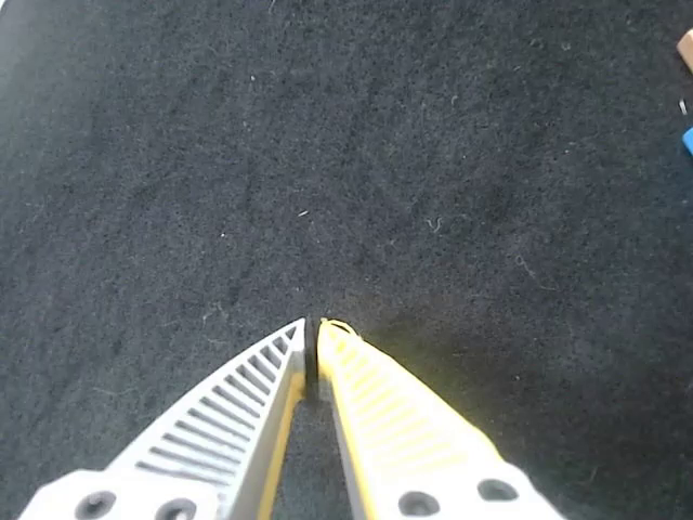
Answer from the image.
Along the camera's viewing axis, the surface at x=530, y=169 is 140 mm out.
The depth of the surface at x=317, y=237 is 149 mm.
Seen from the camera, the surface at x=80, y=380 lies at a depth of 157 mm.
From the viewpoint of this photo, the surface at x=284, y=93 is 159 mm away.
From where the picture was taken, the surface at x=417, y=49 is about 153 mm away.
